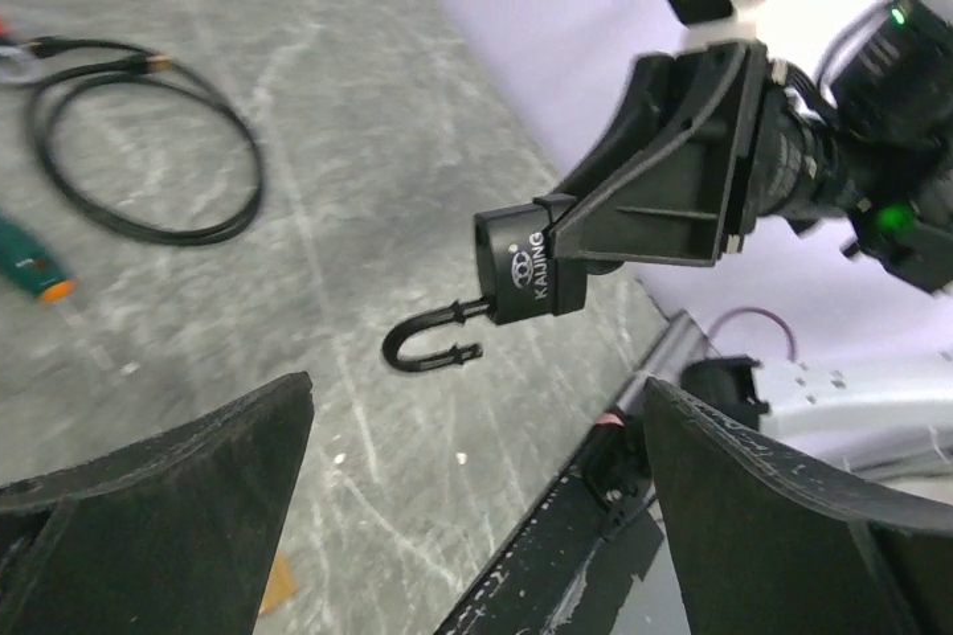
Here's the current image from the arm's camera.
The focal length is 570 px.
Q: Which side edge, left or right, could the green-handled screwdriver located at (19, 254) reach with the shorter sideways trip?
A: left
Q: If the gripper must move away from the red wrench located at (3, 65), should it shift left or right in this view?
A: right
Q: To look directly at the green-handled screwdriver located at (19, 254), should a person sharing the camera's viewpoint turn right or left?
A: left
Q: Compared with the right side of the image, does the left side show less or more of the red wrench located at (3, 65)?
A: more
